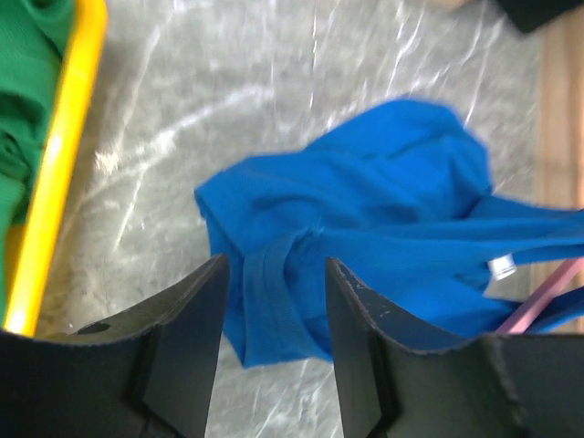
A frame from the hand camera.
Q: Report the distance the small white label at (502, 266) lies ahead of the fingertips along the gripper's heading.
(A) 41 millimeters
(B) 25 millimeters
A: A
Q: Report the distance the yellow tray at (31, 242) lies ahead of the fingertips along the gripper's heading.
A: 12 millimeters
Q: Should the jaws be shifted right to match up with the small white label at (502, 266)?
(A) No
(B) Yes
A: B
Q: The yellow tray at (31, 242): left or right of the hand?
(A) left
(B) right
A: A
